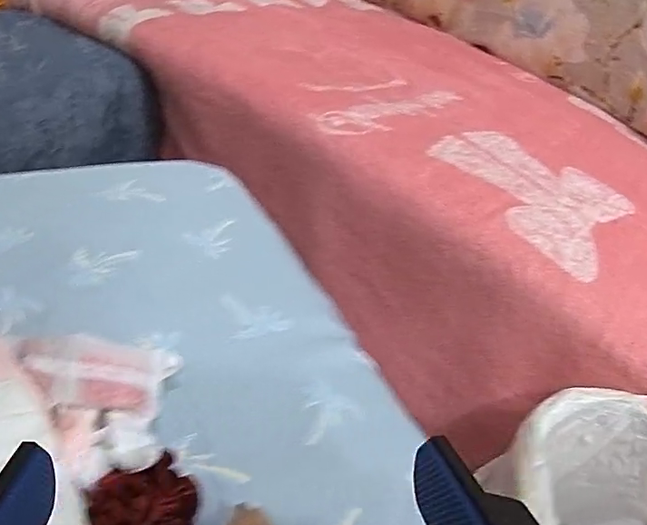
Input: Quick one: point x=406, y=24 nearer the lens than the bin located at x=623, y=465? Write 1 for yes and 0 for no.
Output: 0
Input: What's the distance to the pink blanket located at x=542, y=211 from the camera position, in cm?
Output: I'd estimate 54 centimetres.
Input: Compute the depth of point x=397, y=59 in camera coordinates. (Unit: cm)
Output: That's 80 centimetres.
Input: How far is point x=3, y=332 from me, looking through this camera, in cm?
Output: Its depth is about 30 centimetres.
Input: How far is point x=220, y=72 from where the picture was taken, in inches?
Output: Depth: 24 inches.
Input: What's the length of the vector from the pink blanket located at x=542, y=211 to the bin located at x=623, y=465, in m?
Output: About 0.26 metres, straight-line.
